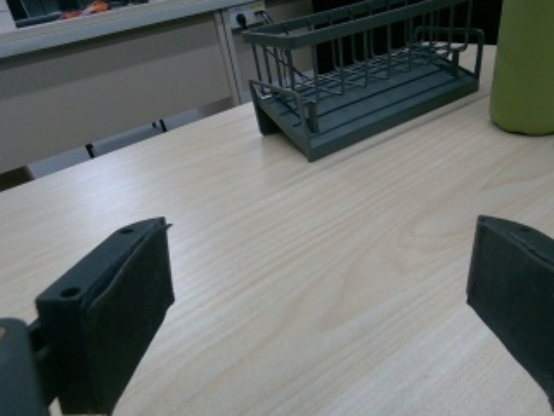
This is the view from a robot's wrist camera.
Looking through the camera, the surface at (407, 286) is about 19 centimeters away.
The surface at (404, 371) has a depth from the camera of 16 centimeters.
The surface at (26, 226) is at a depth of 32 centimeters.
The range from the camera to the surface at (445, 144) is 32 centimeters.
